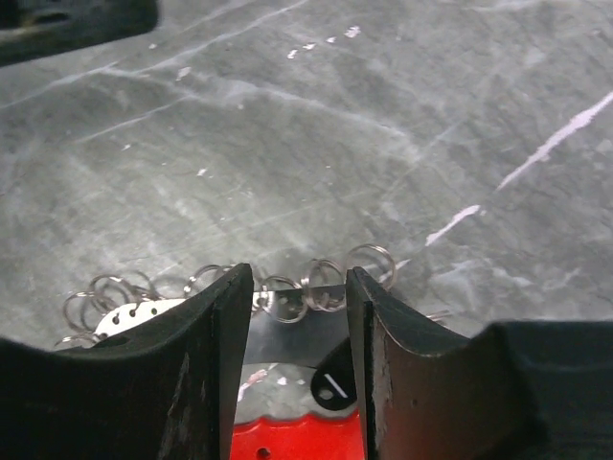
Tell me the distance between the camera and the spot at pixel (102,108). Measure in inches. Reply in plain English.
I'd say 7.1 inches.
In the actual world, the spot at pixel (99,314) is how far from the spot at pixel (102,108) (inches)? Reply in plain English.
That's roughly 3.9 inches.
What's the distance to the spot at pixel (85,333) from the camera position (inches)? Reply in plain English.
7.0 inches.
